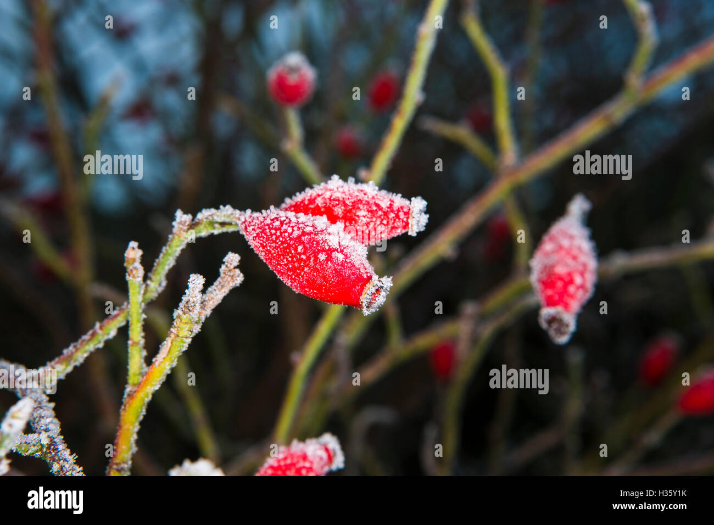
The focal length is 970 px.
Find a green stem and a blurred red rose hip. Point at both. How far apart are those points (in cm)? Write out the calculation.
Green stem: at (134, 315), depth: about 13.7 cm
Blurred red rose hip: at (564, 271), depth: about 16.6 cm
Offset across the image: about 6.8 cm
Depth offset = 16.6 - 13.7 = 2.9 cm
Distance = sqrt(offset across the image^2 + depth offset^2) = sqrt(6.8^2 + 2.9^2) = 7.4 cm
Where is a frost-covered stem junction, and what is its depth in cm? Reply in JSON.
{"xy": [169, 356], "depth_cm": 13.3}
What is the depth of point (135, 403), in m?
0.137
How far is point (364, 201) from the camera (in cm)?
13.6
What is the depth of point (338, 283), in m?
0.133
